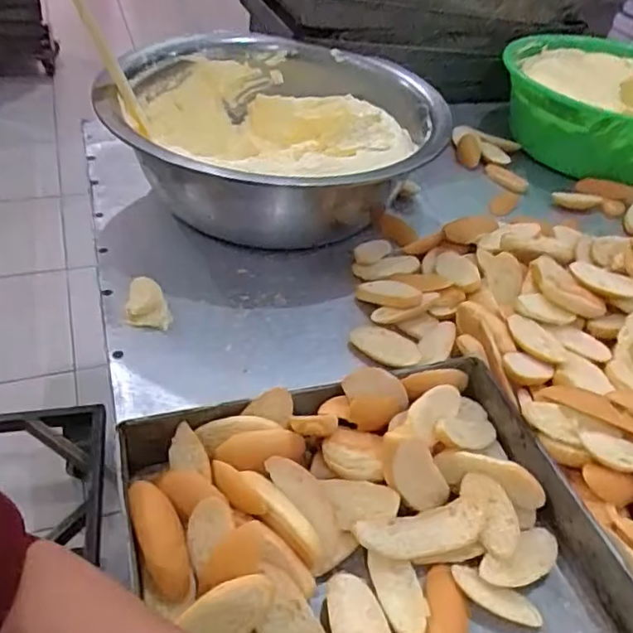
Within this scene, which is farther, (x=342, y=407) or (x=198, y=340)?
(x=198, y=340)

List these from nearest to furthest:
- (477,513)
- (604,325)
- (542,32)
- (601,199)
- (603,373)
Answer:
1. (477,513)
2. (603,373)
3. (604,325)
4. (601,199)
5. (542,32)

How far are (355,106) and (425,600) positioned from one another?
27.00 inches

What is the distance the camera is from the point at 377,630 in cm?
44.8

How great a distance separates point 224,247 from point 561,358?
43.9cm

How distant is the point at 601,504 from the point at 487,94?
1.007 m

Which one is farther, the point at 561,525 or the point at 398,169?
the point at 398,169

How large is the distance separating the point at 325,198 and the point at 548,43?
74.9cm

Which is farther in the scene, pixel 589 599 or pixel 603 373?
pixel 603 373

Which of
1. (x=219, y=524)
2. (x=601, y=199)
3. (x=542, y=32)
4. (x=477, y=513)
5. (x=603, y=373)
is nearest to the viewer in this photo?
(x=219, y=524)

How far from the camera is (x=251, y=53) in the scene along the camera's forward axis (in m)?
0.956

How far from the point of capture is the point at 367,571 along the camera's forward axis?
1.601 ft

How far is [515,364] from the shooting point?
23.76 inches

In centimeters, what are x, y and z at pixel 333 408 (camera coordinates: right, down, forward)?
(1.5, 8.4, 54.0)

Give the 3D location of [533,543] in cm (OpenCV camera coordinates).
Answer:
(18.7, 19.5, 51.3)

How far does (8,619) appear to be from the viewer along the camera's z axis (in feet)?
1.036

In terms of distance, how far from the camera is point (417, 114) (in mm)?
912

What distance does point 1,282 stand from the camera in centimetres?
155.3

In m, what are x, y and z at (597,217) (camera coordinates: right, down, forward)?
(0.461, -0.162, 0.974)

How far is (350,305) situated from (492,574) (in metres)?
0.350

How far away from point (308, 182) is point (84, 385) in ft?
3.016

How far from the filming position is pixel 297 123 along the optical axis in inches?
38.49

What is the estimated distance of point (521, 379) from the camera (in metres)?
0.602
